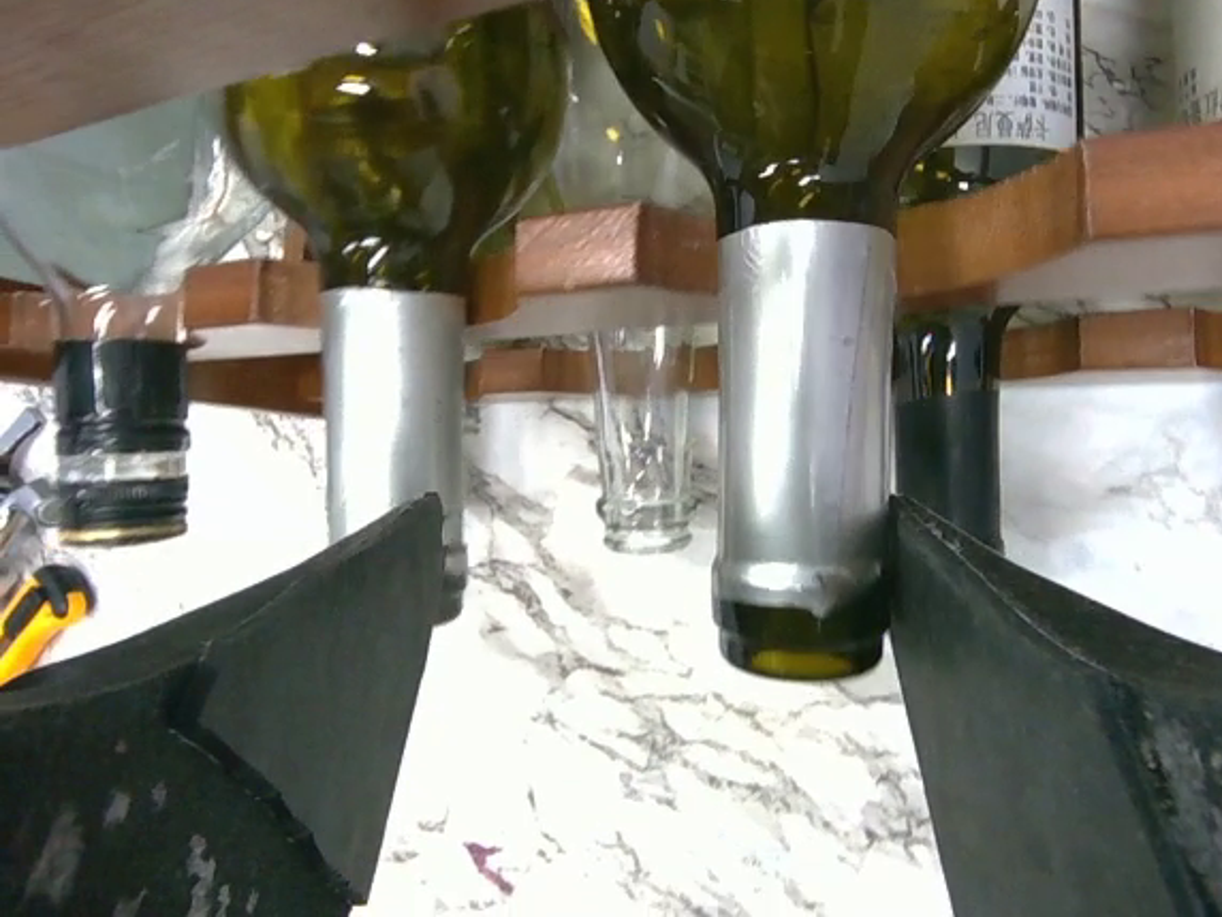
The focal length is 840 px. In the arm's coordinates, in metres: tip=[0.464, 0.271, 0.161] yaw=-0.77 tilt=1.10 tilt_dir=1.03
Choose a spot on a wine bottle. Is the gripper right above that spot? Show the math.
Wine bottle: pixel (1028, 120)
Spot straight below the gripper: (851, 536)
Error right in the picture ≈ 0.066 m
Error up in the picture ≈ 0.096 m
Picture right, in the arm's axes = (cos(yaw), sin(yaw)) = (cos(-0.77), sin(-0.77)) = (0.718, -0.696)
Picture up, in the arm's axes = (-sin(yaw), cos(yaw)) = (0.696, 0.718)
Move = error right × picture right + error up × picture up = 0.066 × (0.718, -0.696) + 0.096 × (0.696, 0.718) = (0.114, 0.023) m
Goal = tip + move = (0.464, 0.271) + (0.114, 0.023) = (0.578, 0.294) m
Distance to move = √(0.114² + 0.023²) = 0.116 m
Lined up (within 0.02 m)? 0.116 ≥ 0.02, so no
